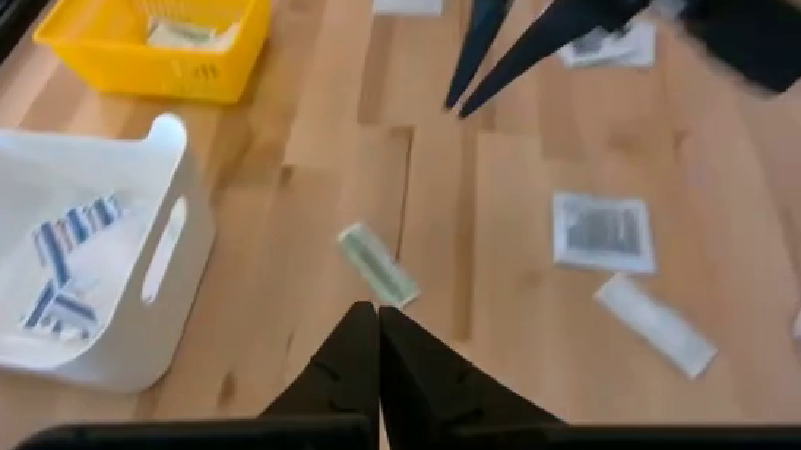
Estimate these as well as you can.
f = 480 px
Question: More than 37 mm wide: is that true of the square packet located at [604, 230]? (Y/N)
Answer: Y

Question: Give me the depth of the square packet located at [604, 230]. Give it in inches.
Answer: 11.3 in

